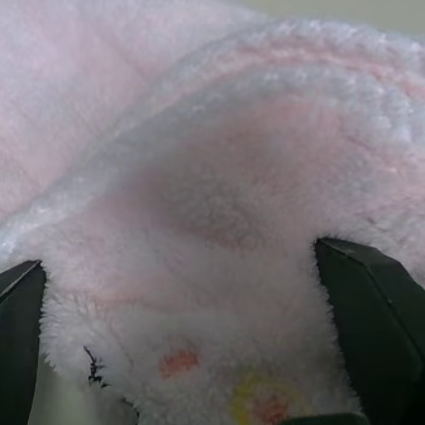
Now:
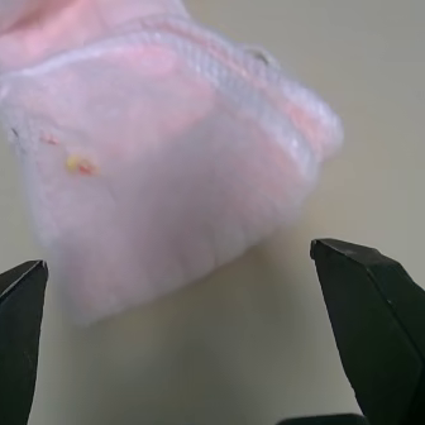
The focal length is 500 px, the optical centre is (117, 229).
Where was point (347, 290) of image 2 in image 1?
on the gripper
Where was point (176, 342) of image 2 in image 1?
out of view
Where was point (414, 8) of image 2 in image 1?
out of view
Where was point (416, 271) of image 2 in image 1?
out of view
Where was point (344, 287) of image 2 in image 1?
on the gripper
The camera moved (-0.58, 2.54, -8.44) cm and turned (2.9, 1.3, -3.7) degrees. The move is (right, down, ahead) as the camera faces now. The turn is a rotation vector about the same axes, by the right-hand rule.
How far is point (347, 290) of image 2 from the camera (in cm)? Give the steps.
Match in image 1: it moves with the camera, so can't triangulate
Depth by eye ≈ 10.9 cm
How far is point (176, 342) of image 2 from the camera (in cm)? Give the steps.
Match in image 1: out of view, so can't triangulate
Depth by eye ≈ 18.7 cm
